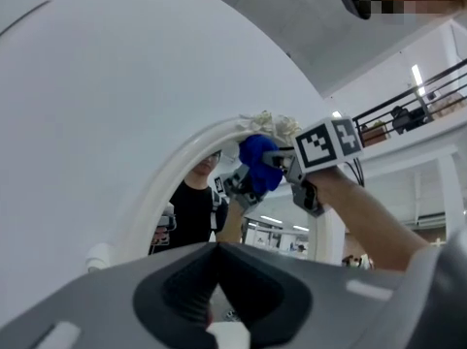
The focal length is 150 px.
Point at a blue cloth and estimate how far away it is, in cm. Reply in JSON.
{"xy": [266, 177], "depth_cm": 30.6}
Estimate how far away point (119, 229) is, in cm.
19.0
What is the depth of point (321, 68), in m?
2.553
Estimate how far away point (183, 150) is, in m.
0.240
